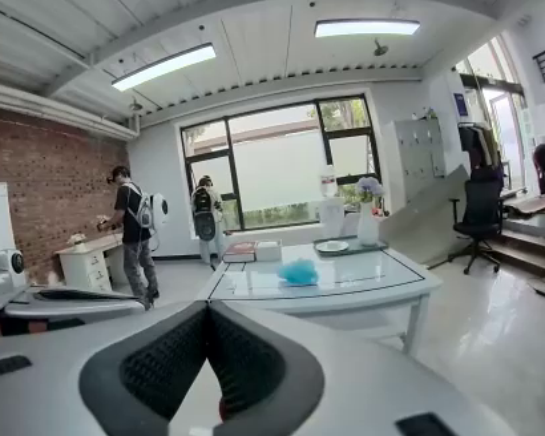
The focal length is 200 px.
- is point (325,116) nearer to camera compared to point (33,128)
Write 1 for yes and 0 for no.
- 0
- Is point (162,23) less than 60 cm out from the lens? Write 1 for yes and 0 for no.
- 0
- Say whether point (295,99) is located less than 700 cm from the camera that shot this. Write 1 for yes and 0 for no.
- 1
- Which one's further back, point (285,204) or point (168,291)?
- point (285,204)
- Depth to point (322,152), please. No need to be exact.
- 364 cm
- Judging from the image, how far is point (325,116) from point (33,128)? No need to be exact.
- 453 cm
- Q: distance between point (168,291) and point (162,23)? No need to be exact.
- 302 cm
